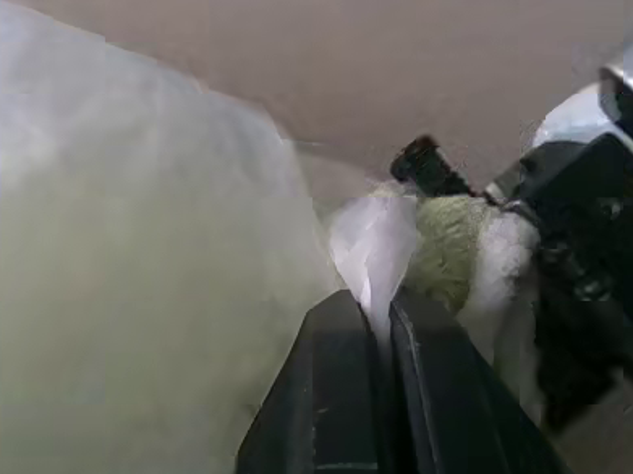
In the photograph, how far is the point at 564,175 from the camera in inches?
4.88

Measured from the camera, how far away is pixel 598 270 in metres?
0.125

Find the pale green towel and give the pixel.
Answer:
(450, 238)

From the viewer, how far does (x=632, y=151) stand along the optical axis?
120 mm

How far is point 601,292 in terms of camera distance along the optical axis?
0.410 feet
